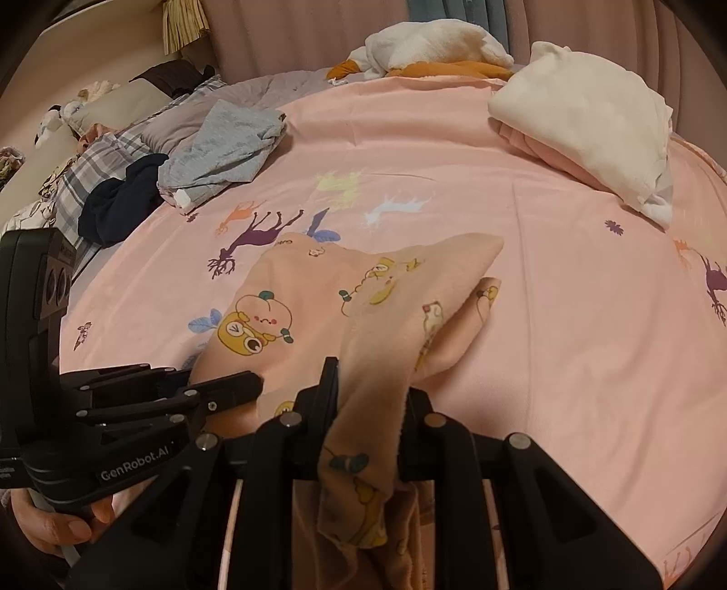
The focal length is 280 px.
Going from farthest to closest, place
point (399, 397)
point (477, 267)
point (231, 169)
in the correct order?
point (231, 169)
point (477, 267)
point (399, 397)

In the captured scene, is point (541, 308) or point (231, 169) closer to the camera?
point (541, 308)

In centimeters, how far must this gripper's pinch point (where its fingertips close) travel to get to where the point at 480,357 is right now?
8.0

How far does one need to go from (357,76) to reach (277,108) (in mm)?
440

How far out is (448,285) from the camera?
0.111m

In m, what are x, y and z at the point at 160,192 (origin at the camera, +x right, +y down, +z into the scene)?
(-0.451, -0.230, 0.461)

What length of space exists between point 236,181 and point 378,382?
18.51 inches

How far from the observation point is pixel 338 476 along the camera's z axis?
6.3cm

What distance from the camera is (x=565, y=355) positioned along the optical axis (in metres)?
0.147

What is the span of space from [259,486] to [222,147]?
0.569m

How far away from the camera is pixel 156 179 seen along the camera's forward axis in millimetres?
441

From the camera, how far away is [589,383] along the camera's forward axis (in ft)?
0.430

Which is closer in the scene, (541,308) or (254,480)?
(254,480)

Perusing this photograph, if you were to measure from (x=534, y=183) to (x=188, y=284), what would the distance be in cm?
43.0

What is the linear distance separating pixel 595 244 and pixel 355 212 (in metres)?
0.256

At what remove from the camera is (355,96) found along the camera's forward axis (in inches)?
16.19

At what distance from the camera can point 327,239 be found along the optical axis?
270 mm

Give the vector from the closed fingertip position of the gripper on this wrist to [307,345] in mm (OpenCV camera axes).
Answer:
(-37, -6, 44)

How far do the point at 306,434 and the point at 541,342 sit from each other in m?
0.159

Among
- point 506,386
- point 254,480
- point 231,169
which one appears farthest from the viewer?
point 231,169

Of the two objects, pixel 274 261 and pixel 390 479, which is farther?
pixel 274 261

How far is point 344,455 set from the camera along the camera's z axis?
6.6 centimetres

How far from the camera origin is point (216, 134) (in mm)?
456

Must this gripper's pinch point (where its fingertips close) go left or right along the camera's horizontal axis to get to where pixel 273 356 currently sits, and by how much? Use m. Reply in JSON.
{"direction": "left", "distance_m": 0.058}

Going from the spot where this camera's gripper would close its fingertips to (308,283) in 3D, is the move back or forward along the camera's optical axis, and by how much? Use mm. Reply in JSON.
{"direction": "forward", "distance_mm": 63}

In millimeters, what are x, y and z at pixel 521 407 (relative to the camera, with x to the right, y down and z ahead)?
(92, 65, 135)

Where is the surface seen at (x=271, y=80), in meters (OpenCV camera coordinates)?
(-0.404, -0.936, 0.884)
